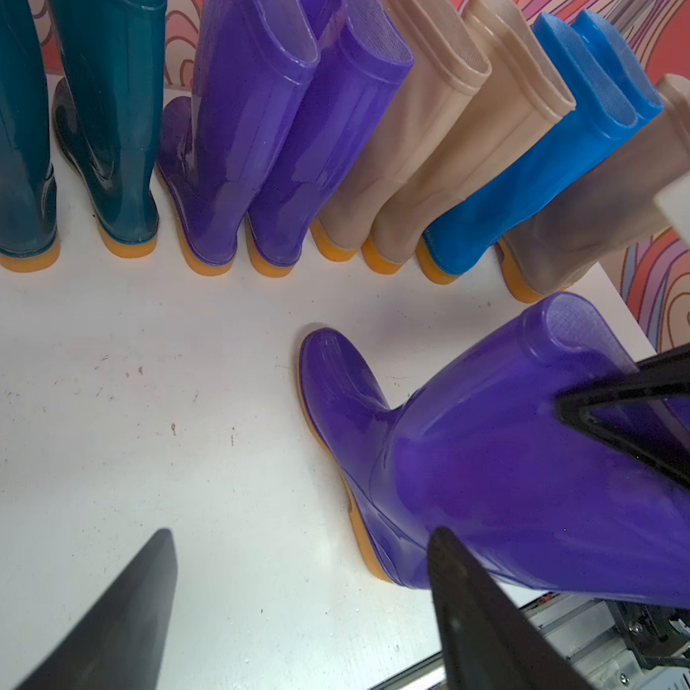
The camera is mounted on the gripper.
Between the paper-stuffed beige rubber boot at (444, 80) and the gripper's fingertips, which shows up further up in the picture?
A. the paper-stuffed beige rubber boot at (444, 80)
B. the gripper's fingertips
A
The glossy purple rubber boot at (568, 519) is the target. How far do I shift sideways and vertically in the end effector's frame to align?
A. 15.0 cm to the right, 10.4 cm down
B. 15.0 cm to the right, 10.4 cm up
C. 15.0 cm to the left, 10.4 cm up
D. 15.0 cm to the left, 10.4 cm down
A
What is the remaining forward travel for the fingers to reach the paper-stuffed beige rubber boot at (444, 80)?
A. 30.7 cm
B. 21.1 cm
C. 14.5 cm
A
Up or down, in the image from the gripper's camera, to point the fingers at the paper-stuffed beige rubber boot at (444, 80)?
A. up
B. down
A
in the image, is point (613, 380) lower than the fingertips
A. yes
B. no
B
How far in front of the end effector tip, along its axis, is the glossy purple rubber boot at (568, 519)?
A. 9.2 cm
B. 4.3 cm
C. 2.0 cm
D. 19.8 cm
A
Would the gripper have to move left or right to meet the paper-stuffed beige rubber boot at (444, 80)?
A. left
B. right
B
